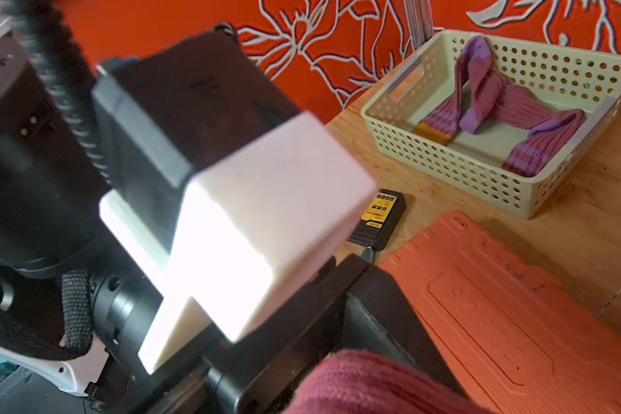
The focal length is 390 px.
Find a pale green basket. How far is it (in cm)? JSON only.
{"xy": [569, 76], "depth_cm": 54.7}
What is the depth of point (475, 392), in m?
0.38
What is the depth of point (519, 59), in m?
0.59
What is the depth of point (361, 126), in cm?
75.1
